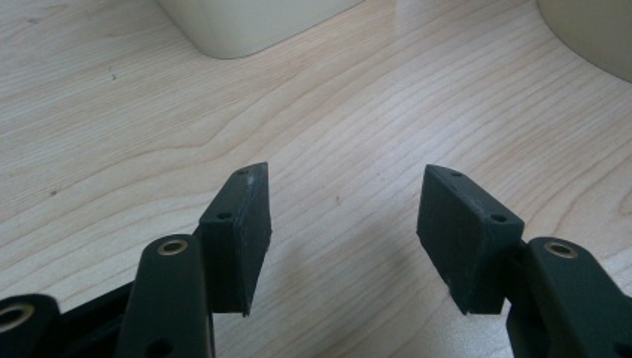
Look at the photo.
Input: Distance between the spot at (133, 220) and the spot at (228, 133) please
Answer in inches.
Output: 2 inches.
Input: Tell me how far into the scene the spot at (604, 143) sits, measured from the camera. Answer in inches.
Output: 5 inches.
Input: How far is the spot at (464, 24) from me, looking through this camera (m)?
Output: 0.18 meters.
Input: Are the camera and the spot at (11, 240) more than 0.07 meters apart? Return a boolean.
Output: True
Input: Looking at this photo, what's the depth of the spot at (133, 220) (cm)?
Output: 13 centimeters.
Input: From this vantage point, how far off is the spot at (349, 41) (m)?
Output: 0.18 meters.
